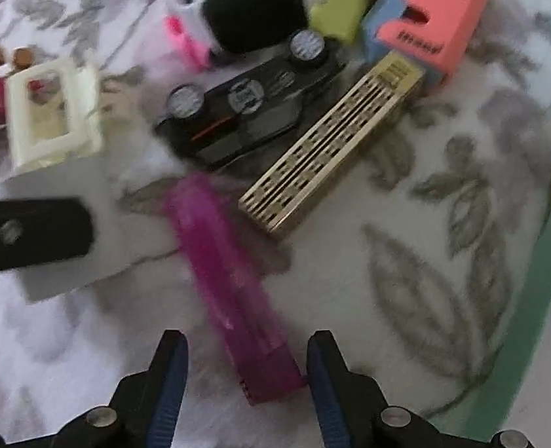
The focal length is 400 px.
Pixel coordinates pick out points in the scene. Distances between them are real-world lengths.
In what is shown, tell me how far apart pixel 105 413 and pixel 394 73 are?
132mm

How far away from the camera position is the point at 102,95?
0.550ft

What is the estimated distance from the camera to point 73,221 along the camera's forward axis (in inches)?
4.28

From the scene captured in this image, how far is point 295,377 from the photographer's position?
12.0cm

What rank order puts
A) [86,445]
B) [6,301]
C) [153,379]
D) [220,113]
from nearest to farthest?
[86,445] < [153,379] < [220,113] < [6,301]

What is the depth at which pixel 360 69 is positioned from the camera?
0.153 m

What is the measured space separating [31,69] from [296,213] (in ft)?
0.429

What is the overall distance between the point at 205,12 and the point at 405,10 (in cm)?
7.8

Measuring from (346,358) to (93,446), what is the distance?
8.5cm

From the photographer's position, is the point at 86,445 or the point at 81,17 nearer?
the point at 86,445

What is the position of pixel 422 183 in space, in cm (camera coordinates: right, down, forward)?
(5.3, -1.4, 13.7)

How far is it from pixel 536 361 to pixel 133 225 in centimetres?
15.6

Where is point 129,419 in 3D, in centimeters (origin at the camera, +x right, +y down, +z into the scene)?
(-2.9, 4.0, 7.1)

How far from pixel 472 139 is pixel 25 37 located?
247 mm

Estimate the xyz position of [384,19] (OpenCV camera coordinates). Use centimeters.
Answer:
(4.3, -7.9, 13.8)

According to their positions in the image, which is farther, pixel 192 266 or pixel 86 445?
pixel 192 266

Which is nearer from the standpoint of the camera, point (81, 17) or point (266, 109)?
point (266, 109)

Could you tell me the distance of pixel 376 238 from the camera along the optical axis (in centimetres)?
13.4

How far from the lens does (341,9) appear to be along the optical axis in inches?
5.72

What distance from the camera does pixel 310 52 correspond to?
0.395 ft

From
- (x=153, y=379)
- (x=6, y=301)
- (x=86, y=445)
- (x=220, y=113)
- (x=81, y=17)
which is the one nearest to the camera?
(x=86, y=445)

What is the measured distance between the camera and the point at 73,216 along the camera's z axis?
109 millimetres

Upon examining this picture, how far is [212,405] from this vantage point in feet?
0.409
